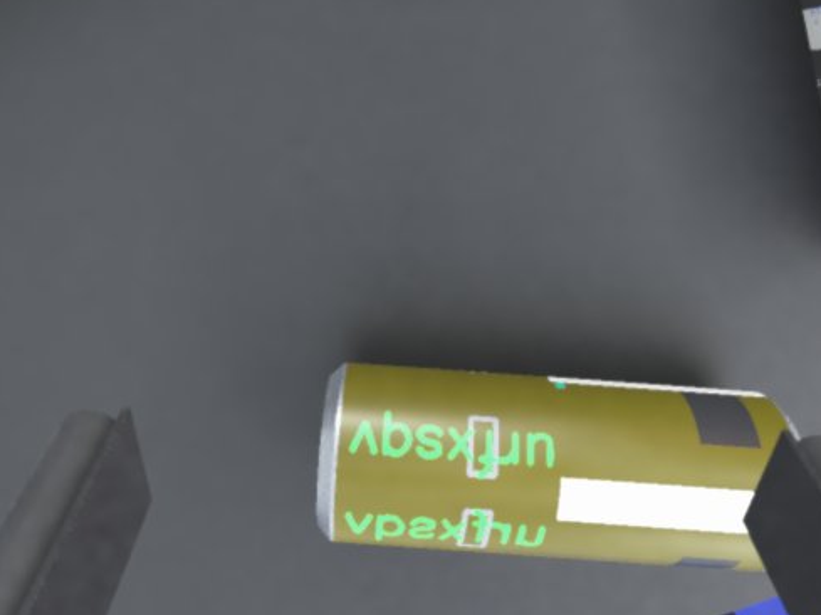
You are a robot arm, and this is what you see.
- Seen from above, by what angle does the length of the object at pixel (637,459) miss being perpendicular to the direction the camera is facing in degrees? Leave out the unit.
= 5
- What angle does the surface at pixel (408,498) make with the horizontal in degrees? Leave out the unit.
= 4
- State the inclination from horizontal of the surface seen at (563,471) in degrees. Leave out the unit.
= 27
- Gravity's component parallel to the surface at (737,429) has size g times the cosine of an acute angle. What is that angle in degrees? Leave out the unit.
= 30
